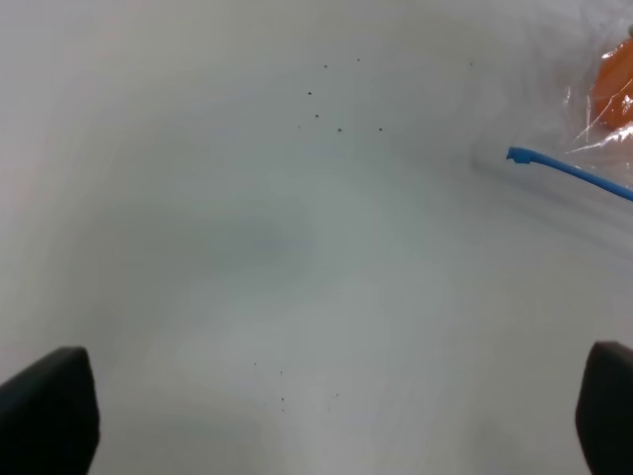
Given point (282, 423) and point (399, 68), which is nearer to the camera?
point (282, 423)

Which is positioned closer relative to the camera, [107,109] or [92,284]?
[92,284]

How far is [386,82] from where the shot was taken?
0.504m

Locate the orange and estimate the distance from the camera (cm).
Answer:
(615, 83), 50.3 cm

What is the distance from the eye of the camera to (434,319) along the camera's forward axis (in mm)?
391

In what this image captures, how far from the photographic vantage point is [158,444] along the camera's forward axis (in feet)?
1.133

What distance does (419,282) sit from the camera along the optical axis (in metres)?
0.405

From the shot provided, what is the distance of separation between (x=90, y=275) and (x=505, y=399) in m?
0.276

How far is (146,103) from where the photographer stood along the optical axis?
485mm

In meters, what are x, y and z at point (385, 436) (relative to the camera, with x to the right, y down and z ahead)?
(0.040, 0.117, 0.351)

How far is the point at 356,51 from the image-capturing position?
20.57 inches

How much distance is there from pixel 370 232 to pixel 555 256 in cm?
12.8

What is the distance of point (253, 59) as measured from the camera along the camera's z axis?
0.514 meters

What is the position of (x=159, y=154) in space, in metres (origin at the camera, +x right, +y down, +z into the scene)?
(-0.118, -0.060, 0.457)

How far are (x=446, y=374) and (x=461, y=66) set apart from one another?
27.4 cm

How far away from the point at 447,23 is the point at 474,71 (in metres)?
0.063

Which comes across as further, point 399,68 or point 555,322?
point 399,68

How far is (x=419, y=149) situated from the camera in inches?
18.37
